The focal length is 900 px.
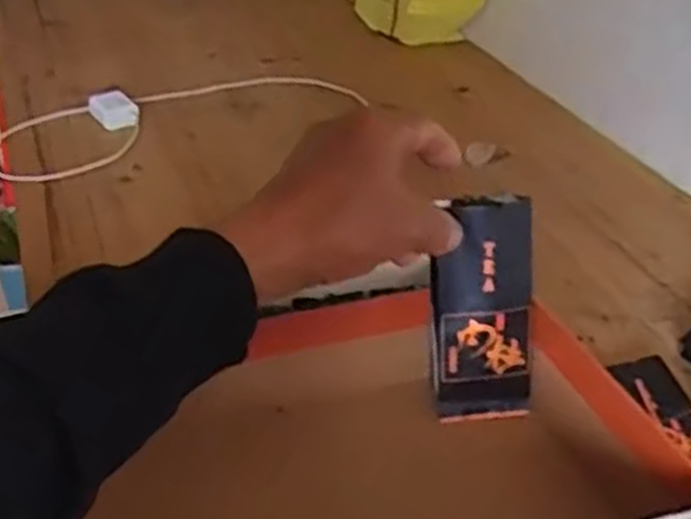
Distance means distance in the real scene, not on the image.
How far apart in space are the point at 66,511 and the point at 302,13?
4.464ft

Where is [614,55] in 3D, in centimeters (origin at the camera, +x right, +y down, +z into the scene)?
(31.9, -24.6, 117.8)

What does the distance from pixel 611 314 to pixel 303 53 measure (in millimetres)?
750

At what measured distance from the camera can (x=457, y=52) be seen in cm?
150.2

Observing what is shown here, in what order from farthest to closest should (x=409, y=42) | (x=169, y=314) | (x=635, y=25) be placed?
(x=409, y=42) > (x=635, y=25) > (x=169, y=314)

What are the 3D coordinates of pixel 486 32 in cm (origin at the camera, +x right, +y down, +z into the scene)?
(20.7, -34.7, 145.7)

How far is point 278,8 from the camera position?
5.332 ft

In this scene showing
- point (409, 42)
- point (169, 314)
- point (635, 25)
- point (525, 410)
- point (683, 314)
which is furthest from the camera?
point (409, 42)

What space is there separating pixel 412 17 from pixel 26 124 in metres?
0.619

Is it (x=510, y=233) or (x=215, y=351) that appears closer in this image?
(x=215, y=351)

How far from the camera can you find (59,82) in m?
1.370

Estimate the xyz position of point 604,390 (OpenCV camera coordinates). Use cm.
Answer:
(12.5, 6.5, 46.3)

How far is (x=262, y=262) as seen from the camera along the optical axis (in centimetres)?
37.7

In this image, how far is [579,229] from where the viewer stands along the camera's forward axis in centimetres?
104.2

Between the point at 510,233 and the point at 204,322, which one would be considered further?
the point at 510,233

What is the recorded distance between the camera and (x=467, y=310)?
0.520 metres

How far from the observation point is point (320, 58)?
1.443 m

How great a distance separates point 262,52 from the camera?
1481mm

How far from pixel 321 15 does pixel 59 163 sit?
0.629 metres

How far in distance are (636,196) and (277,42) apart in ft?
2.202

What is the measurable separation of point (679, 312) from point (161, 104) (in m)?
0.694

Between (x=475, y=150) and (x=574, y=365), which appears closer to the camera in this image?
(x=574, y=365)

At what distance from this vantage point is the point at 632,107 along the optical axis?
1.159m
